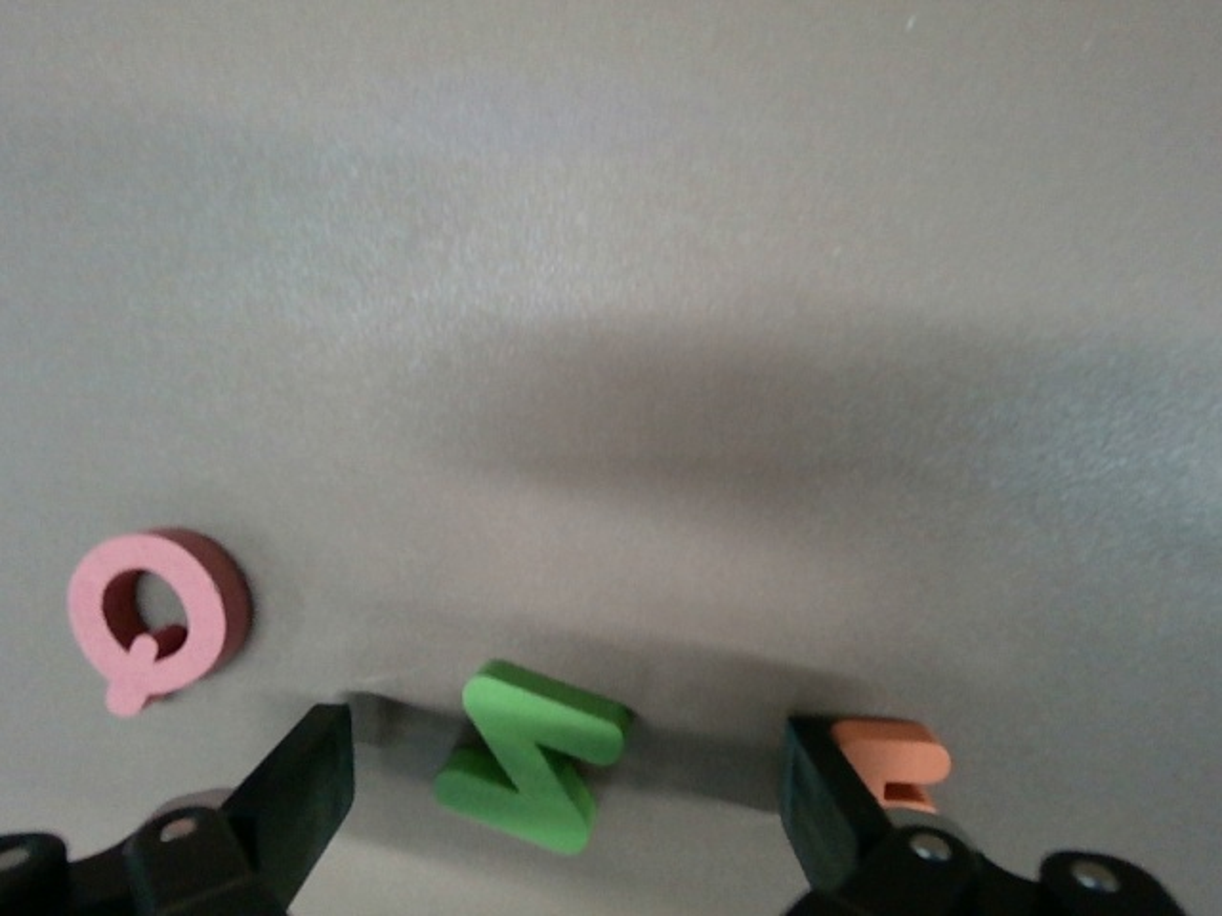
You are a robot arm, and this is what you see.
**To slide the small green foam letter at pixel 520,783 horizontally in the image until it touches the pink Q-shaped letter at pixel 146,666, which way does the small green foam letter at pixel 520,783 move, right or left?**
left

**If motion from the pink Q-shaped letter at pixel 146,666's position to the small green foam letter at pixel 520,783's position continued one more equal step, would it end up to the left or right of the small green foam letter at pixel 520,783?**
right

